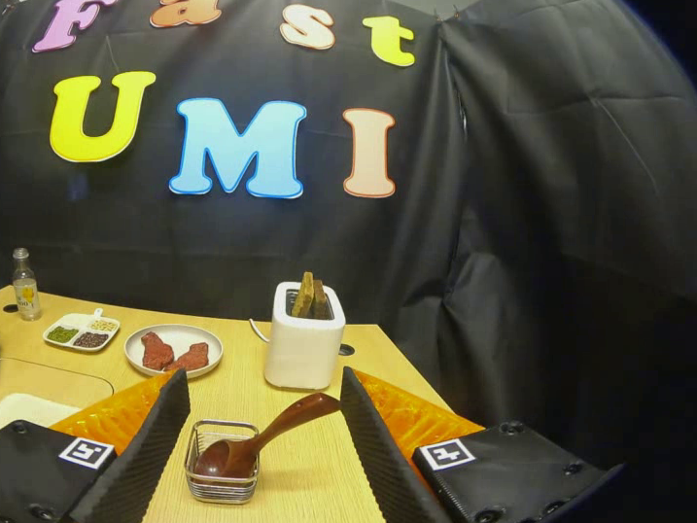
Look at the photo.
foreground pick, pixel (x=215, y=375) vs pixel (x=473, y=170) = pixel (x=215, y=375)
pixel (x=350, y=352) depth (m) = 0.665
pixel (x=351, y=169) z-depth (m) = 0.852
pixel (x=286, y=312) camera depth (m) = 0.506
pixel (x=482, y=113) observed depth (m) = 0.866
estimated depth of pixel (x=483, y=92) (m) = 0.842
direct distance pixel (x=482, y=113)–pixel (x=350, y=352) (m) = 0.910
